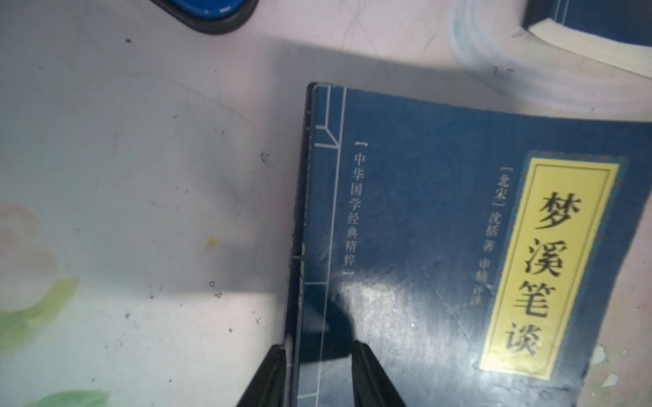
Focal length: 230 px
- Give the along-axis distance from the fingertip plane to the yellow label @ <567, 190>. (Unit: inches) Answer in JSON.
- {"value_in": 0.9}
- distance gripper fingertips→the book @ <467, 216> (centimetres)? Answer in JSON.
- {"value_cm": 7.9}
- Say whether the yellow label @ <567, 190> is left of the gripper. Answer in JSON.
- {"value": false}
